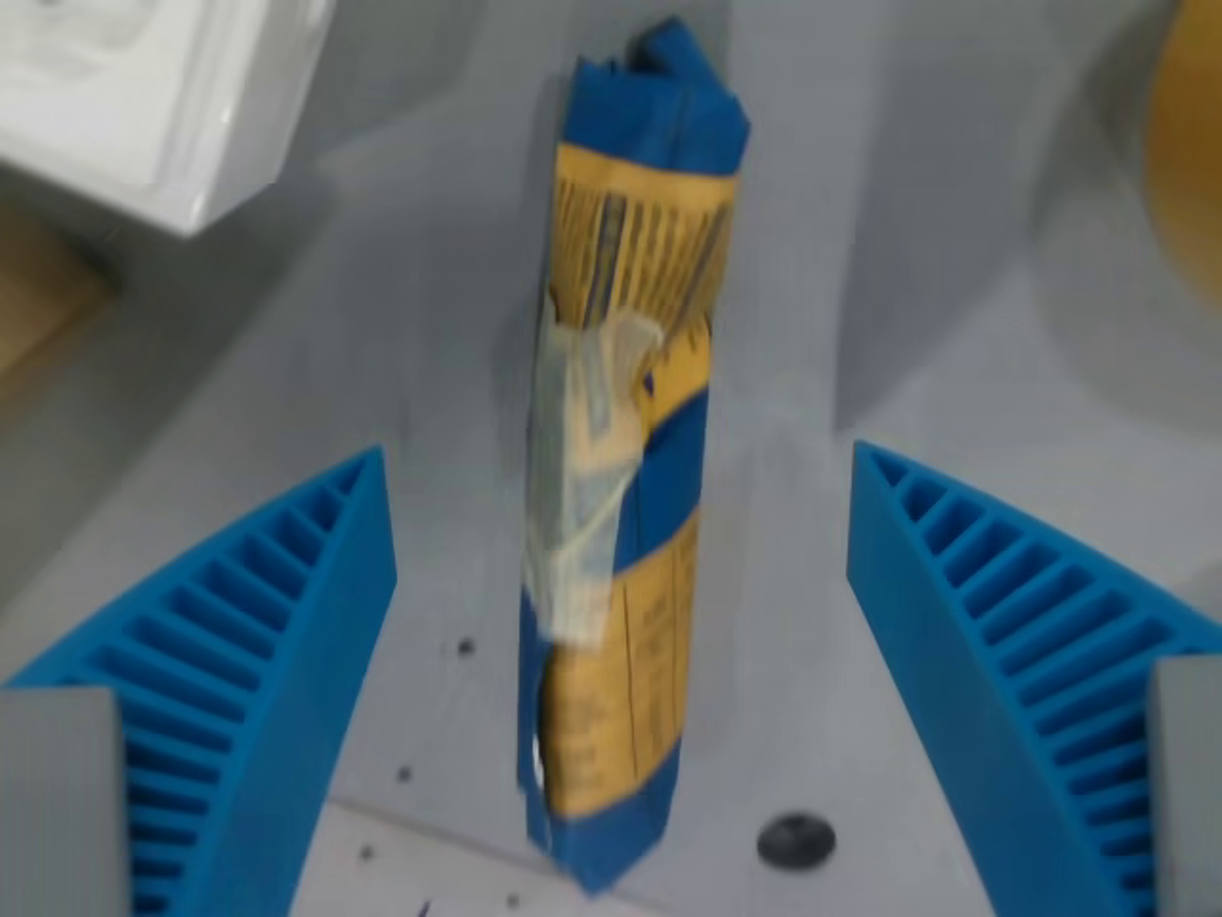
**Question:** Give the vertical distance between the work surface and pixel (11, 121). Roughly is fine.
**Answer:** 5cm

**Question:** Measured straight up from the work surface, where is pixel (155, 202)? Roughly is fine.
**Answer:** 5cm

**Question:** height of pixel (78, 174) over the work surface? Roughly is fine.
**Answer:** 5cm

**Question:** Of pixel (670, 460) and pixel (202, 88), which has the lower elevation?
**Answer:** Pixel (670, 460)

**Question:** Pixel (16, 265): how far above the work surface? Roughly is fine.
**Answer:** 2cm

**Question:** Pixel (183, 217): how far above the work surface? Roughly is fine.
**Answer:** 5cm

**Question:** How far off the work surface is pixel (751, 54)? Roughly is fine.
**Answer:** 0cm

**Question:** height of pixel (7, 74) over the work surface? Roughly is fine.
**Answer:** 4cm

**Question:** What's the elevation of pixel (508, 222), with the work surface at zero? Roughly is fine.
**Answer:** 0cm

